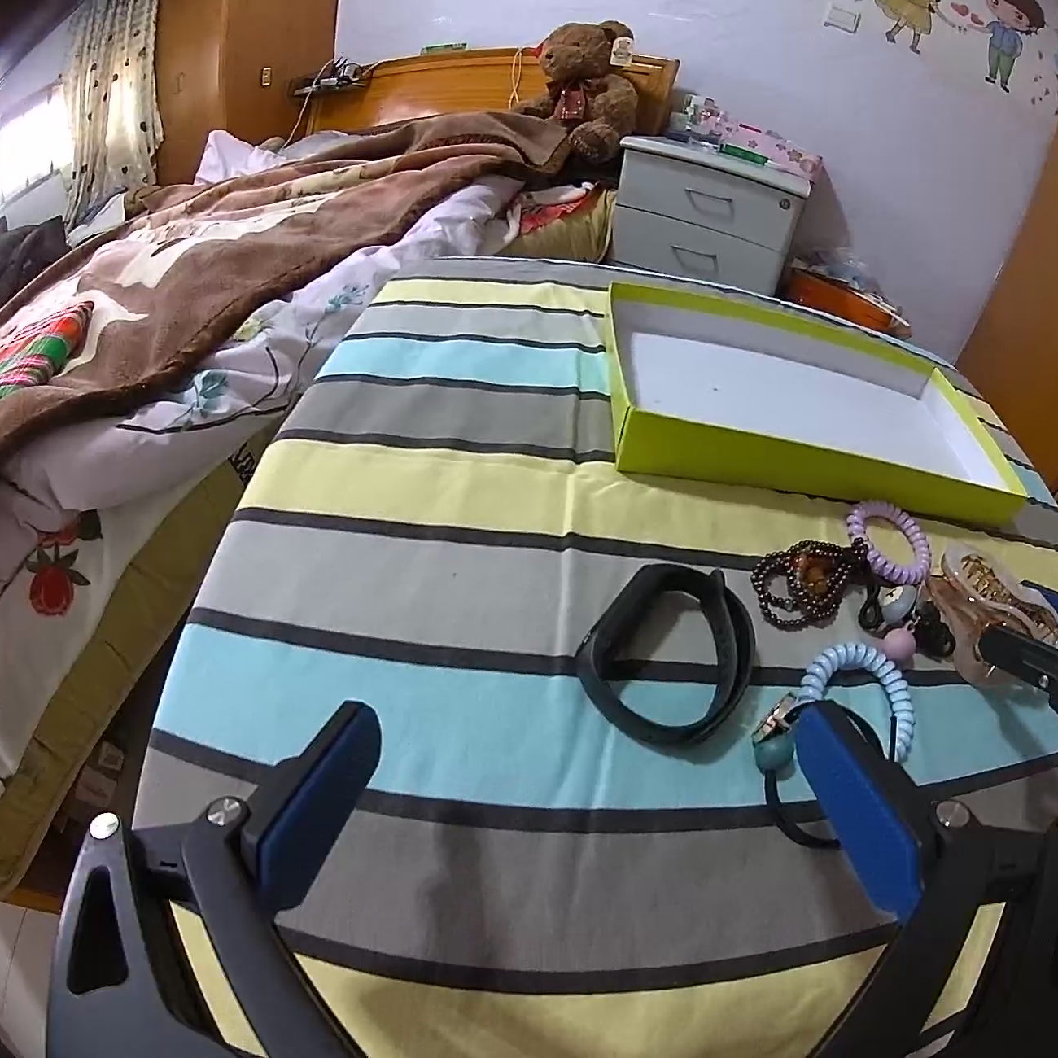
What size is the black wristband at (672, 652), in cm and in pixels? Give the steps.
Physical span ≈ 5.2 cm
Opposite edges: (611, 604), (736, 703)
Apparent span = sqrt((736 - 611)^2 + (703 - 604)^2) = 159 px
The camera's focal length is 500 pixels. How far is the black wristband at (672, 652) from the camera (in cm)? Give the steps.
Distance = focal length * physical span / apparent span = 500 * 5.2 / 159 = 16.4 cm
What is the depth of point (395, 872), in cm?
11.6
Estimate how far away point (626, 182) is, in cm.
84.0
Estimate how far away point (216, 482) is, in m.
0.406
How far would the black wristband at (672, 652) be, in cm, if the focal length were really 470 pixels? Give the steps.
Distance = focal length * physical span / apparent span = 470 * 5.2 / 159 = 15.4 cm
